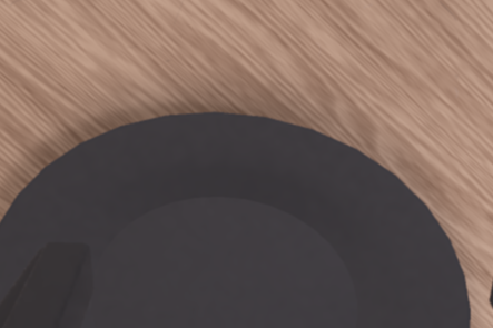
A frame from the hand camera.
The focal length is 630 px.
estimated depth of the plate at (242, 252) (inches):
13.3
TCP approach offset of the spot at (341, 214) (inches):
6.9
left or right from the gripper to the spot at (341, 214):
right
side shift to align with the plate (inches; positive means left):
0.3
